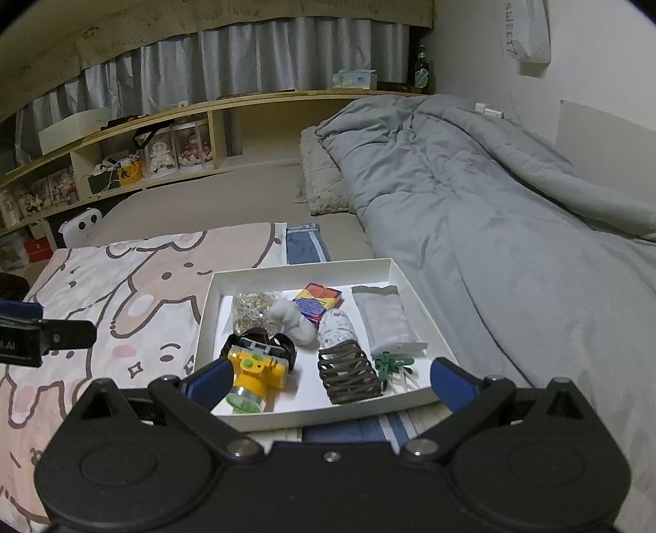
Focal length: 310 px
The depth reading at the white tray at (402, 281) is 0.501 m.
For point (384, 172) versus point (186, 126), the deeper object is point (186, 126).
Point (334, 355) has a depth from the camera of 0.364 m.
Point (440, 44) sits 1.056 m from the camera.
